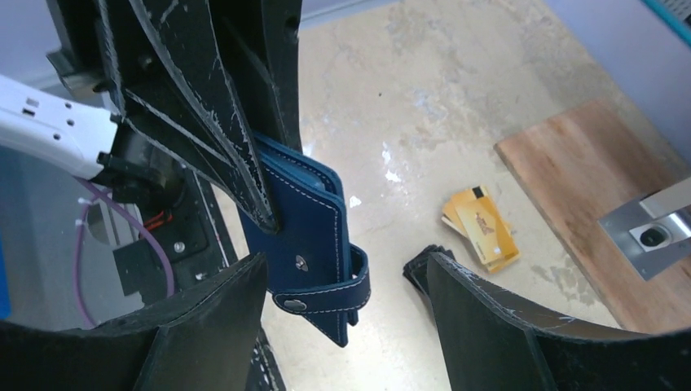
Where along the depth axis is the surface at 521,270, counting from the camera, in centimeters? 49.1 centimeters
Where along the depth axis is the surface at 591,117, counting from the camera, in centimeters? 57.6 centimeters
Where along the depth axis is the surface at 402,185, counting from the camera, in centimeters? 52.9 centimeters
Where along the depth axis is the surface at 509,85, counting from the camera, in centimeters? 60.8 centimeters
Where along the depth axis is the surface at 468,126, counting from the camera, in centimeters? 57.3 centimeters
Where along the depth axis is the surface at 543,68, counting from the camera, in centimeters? 62.6 centimeters
